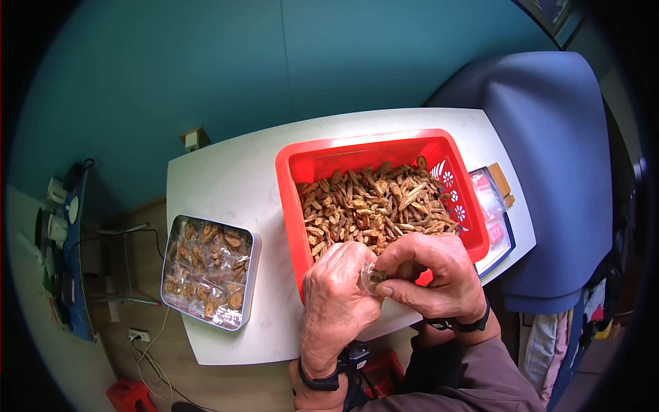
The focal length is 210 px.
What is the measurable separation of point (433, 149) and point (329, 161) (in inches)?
8.03

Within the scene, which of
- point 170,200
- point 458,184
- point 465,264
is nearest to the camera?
point 465,264

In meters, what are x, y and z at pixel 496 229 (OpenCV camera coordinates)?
(0.426, 0.049, 0.397)

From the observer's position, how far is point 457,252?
14.6cm

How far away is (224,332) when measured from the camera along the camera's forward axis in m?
0.333

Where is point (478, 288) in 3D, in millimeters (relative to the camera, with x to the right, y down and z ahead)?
(150, 78, 156)

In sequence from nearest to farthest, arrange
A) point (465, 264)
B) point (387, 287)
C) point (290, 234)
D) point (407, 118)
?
point (465, 264), point (387, 287), point (290, 234), point (407, 118)

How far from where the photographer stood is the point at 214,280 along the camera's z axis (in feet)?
1.101

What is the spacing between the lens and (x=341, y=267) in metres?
0.185

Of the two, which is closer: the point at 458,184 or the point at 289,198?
the point at 289,198

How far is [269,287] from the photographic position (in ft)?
1.199

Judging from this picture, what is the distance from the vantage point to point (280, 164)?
27.9 centimetres

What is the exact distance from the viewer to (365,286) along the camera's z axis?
192mm

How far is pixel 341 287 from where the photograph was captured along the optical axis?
17.4cm

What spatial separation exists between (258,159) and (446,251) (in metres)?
0.399

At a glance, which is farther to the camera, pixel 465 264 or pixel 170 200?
pixel 170 200

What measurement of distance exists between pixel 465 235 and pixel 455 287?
0.205 meters

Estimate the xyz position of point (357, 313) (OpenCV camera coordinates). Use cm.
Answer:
(3.0, 9.8, 18.1)

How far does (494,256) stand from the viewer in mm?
387

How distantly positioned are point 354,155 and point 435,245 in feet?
0.669

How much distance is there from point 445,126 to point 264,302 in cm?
61.0

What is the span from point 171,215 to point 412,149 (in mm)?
513

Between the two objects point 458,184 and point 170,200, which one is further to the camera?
point 170,200
